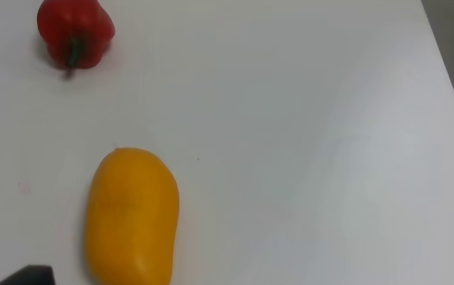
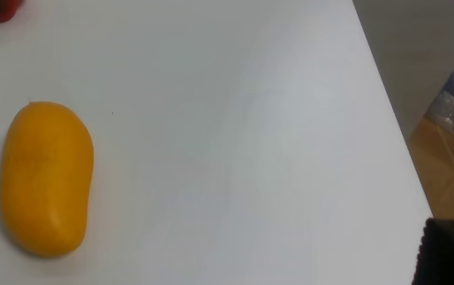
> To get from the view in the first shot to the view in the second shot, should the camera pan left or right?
Right
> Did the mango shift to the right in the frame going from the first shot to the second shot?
No
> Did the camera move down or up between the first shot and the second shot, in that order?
Down
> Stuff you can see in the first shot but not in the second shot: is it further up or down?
Up
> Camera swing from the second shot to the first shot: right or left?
Left
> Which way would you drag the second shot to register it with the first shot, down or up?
Down
